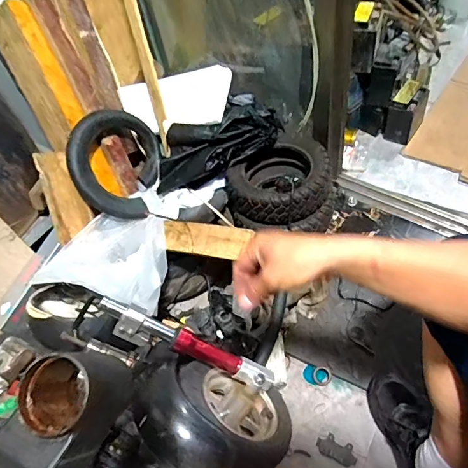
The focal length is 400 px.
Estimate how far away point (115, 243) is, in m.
0.867
